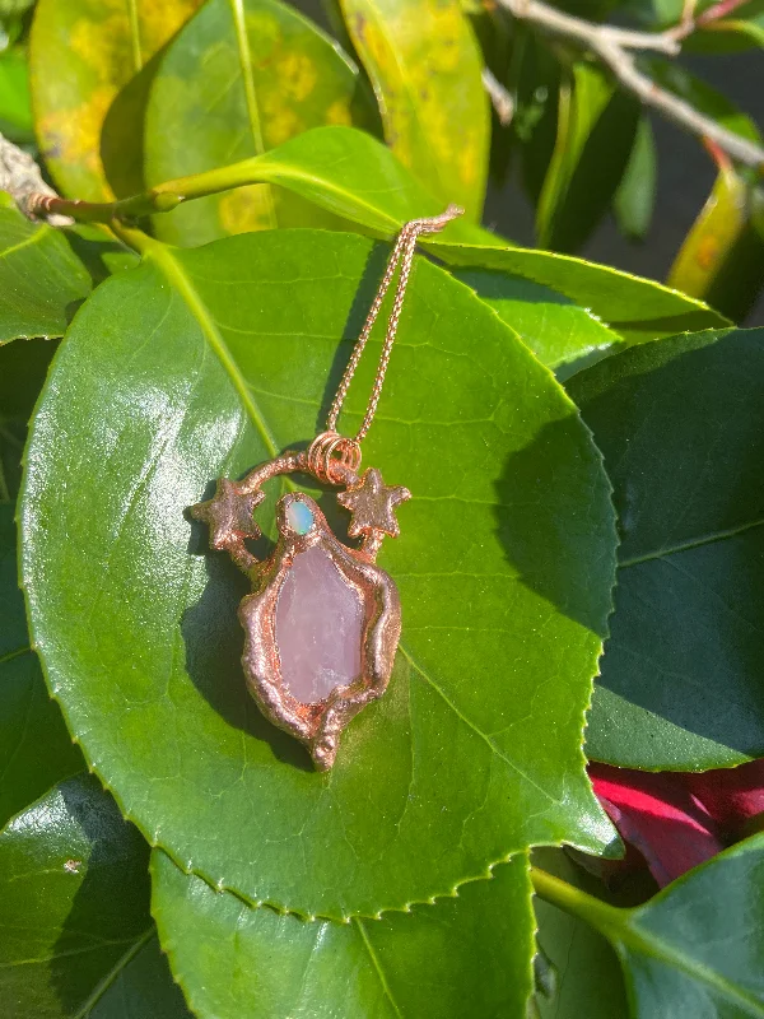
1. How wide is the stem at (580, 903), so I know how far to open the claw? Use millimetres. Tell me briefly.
I'd estimate 3 millimeters.
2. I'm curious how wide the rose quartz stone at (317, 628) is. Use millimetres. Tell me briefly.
It's about 11 millimeters across.
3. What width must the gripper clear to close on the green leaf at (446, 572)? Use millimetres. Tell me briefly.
Around 70 millimeters, I'd say.
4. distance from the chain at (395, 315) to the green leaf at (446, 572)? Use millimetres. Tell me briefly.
The distance is about 33 millimeters.
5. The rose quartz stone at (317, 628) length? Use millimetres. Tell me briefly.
It measures roughly 19 millimeters.
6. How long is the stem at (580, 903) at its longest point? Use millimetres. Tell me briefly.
13 millimeters or so.
